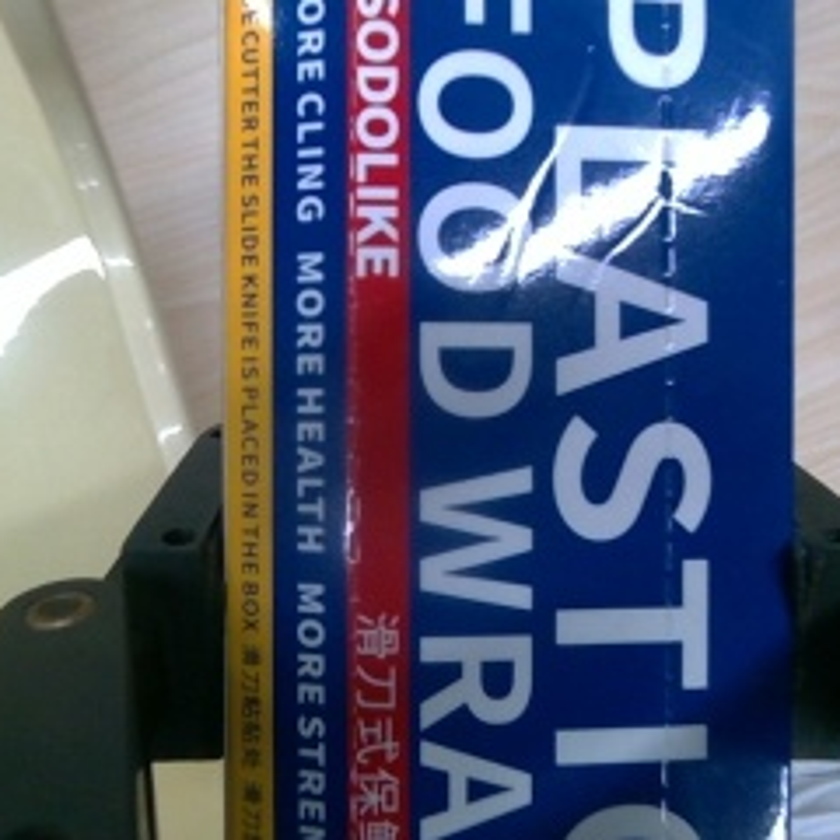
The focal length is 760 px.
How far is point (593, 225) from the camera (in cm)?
7.3
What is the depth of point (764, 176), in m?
0.074
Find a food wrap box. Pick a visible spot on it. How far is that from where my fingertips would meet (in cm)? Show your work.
Where the fingertips would meet: pixel (460, 470), depth ~ 11.4 cm
Food wrap box: pixel (512, 162), depth ~ 7.2 cm
Forward = object depth - fingertip depth = 7.2 - 11.4 = -4.2 cm
Right of the fingertips ~ 0.2 cm
Down from the fingertips ~ -3.2 cm
Straight-line distance = sqrt(forward**2 + right**2 + down**2) = sqrt((-4.2)**2 + 0.2**2 + (-3.2)**2) = 5.3 cm
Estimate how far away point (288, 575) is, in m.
0.073
